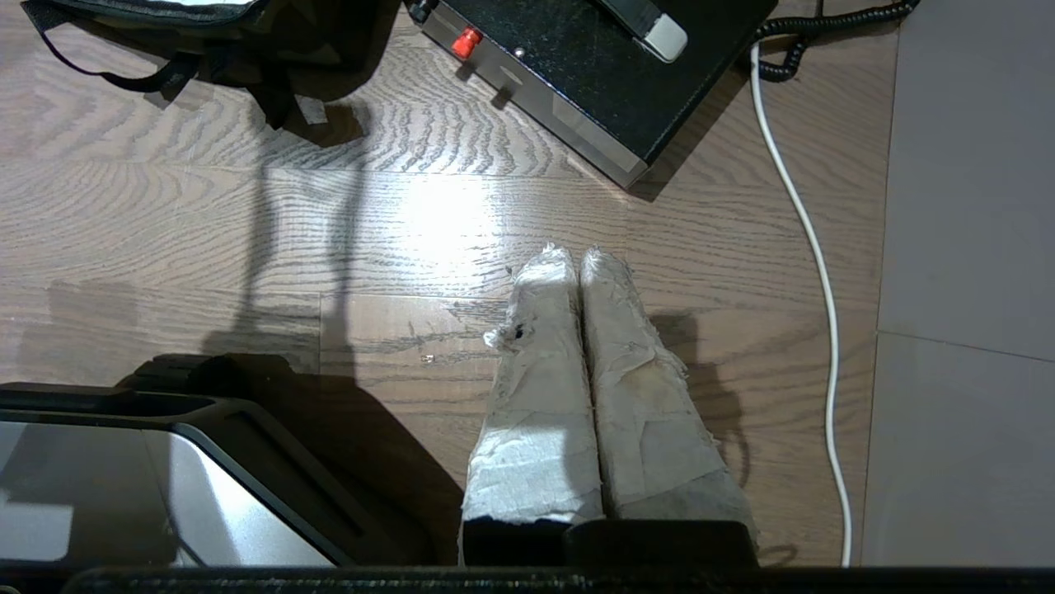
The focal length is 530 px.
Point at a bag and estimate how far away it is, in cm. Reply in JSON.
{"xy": [258, 46], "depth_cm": 45.1}
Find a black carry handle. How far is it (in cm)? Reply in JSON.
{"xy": [177, 77], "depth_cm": 56.0}
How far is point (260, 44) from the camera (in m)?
0.448
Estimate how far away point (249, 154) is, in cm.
57.0
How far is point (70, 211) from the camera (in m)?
0.577
